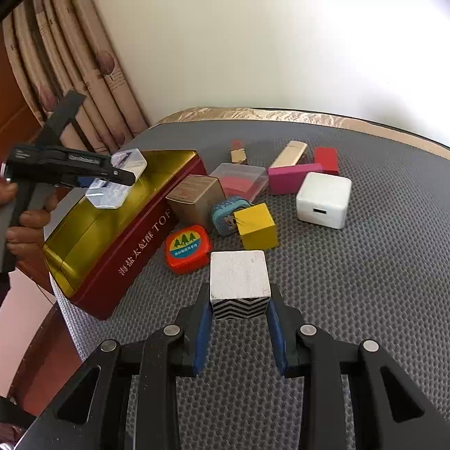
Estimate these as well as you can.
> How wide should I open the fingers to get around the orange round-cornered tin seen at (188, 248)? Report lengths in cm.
About 5.0 centimetres
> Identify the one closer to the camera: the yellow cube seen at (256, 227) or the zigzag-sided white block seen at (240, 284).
The zigzag-sided white block
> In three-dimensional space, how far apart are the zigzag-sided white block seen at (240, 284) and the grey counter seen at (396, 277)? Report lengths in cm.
About 14.6 centimetres
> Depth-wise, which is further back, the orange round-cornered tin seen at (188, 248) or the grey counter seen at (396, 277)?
The orange round-cornered tin
